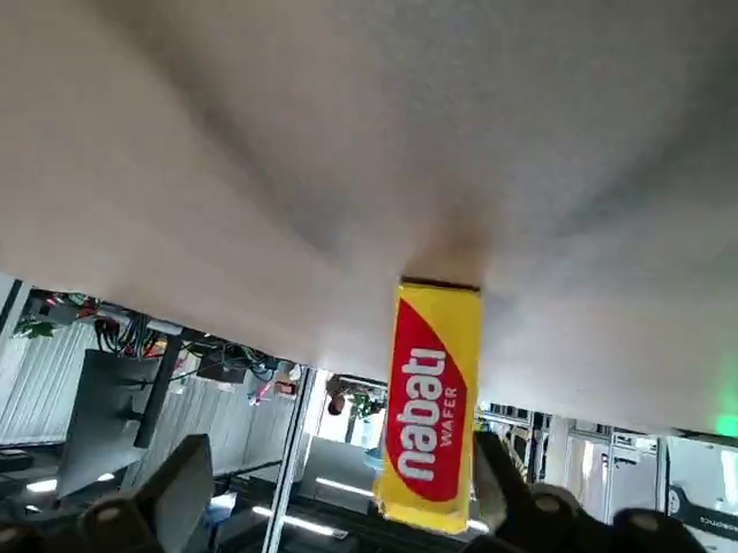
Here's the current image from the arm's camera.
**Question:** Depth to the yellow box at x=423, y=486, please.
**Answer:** 160 mm

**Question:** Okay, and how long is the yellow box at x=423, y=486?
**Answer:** 91 mm

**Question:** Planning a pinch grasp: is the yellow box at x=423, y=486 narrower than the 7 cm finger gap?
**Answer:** yep

